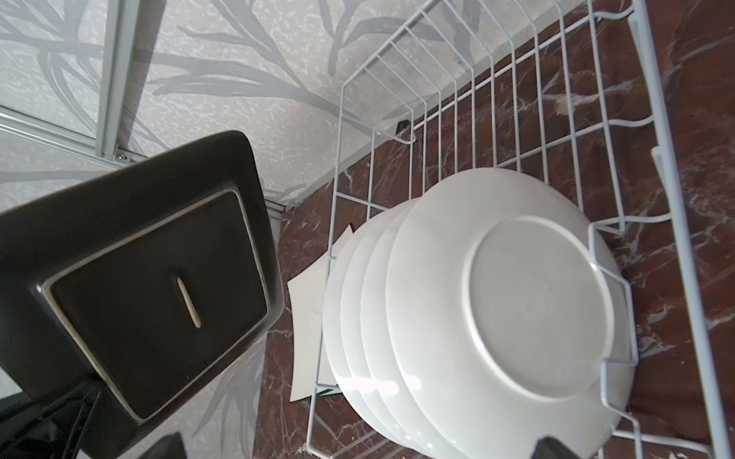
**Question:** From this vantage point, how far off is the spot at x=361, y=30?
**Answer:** Seen from the camera, the spot at x=361, y=30 lies at a depth of 18.8 inches.

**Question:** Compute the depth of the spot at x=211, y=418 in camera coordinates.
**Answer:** The estimated depth of the spot at x=211, y=418 from the camera is 28.8 inches.

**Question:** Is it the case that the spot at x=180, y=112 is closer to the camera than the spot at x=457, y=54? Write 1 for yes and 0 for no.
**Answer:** 0

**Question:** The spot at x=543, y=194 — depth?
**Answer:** By my estimate, the spot at x=543, y=194 is 10.5 inches from the camera.

